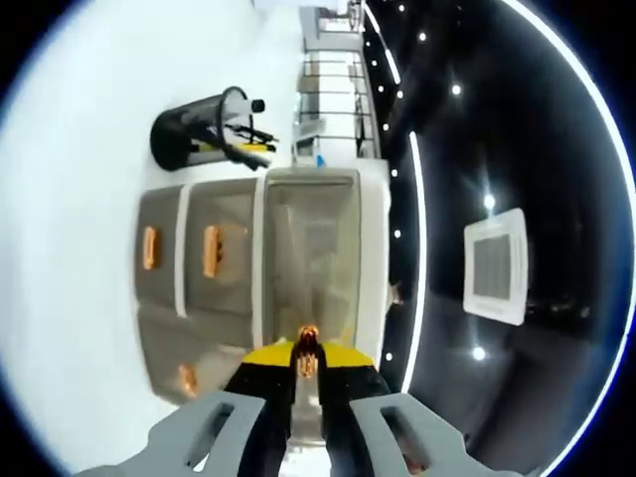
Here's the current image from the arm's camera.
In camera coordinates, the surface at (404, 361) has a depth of 3.742 metres.
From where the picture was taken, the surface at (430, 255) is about 3.091 metres away.
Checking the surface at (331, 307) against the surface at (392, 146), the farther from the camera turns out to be the surface at (392, 146).
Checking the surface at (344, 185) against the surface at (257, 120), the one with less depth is the surface at (344, 185).
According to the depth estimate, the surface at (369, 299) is 0.128 metres from the camera.
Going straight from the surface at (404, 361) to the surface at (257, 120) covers 4.815 metres.
